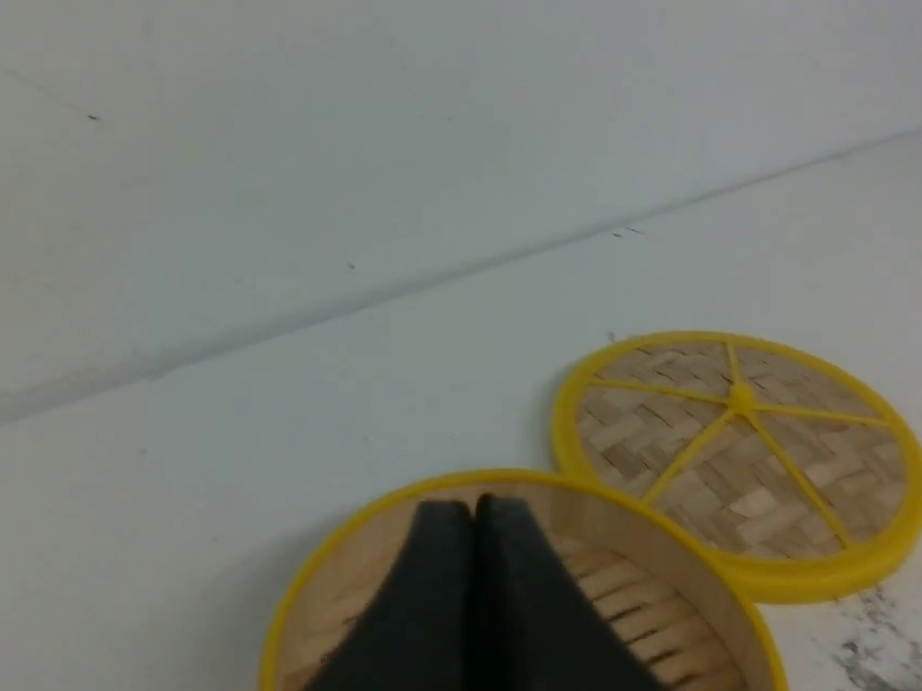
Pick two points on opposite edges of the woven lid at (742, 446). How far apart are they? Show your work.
Physical size: about 22.4 cm
Edge pixels: (599, 351), (906, 556)
Apparent size = sqrt((906 - 599)^2 + (556 - 351)^2) = 369 px
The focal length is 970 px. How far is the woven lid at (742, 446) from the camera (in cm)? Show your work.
Distance = focal length * physical size / apparent size = 970 * 22.4 / 369 = 58.9 cm
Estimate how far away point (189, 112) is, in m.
0.61
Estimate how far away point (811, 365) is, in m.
0.66
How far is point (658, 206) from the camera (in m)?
0.87
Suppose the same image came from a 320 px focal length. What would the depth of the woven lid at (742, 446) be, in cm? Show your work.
Distance = focal length * physical size / apparent size = 320 * 22.4 / 369 = 19.4 cm
